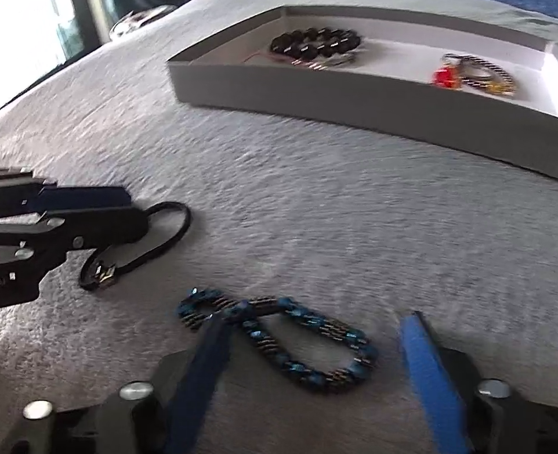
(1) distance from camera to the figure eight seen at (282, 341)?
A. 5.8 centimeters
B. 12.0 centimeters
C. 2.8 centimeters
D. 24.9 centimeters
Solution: B
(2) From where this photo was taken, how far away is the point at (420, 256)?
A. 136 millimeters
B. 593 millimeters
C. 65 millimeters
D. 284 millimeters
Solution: A
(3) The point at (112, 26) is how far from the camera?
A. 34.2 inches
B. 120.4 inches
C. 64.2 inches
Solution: C
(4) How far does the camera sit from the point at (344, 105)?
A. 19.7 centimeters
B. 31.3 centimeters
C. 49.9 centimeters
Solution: A
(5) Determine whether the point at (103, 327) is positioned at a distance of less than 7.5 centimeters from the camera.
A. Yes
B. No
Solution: B
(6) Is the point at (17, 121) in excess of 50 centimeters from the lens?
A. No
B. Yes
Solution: A
